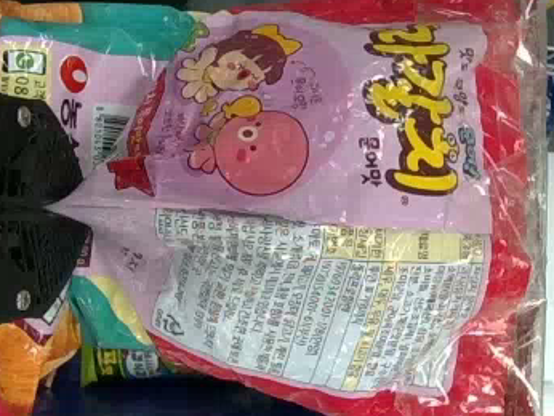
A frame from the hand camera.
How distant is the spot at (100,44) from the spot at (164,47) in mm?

20 mm

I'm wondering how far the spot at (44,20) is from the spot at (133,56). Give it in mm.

31 mm

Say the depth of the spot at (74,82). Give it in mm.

197 mm

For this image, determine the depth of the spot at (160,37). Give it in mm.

210 mm

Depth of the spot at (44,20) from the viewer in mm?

205 mm

